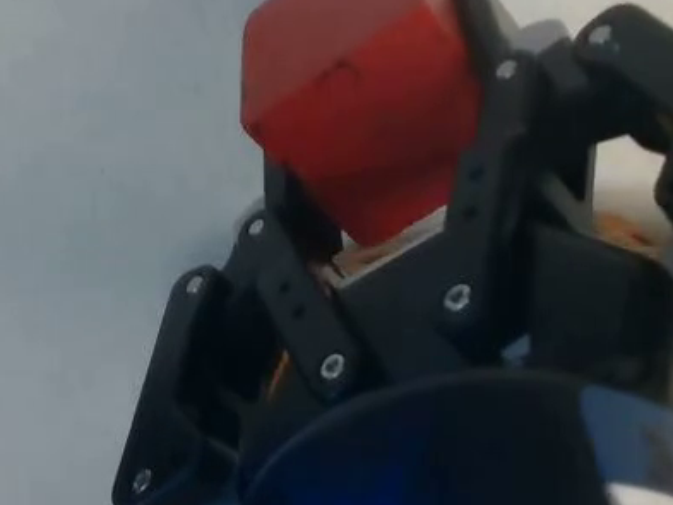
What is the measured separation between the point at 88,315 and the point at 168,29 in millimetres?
164

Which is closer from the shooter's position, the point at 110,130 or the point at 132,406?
the point at 110,130

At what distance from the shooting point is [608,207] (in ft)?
1.41

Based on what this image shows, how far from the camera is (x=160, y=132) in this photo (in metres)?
0.41

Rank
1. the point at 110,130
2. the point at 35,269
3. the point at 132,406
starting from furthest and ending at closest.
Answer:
the point at 132,406 → the point at 35,269 → the point at 110,130

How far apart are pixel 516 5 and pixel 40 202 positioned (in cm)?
21.0

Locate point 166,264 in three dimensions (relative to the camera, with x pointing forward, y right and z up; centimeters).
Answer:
(45.9, -7.5, -0.5)

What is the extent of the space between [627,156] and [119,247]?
21.5cm

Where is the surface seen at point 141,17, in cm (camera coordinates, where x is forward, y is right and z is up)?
(37.3, -7.1, 8.5)

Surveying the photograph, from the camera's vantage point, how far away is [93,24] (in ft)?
1.23

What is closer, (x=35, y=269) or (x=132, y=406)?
(x=35, y=269)

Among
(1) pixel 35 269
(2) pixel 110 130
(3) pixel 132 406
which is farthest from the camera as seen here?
(3) pixel 132 406

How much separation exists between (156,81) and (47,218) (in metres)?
0.09

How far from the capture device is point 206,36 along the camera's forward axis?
378 mm

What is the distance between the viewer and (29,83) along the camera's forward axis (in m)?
0.39

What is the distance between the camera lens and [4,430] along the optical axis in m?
0.55

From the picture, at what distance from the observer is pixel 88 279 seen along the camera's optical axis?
0.47 metres

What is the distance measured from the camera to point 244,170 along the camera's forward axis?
1.380ft

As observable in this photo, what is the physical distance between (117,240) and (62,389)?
0.369 feet

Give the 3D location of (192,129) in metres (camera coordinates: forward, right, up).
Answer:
(0.407, -0.057, 0.049)

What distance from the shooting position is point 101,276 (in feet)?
1.53

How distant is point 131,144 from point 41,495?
0.873ft
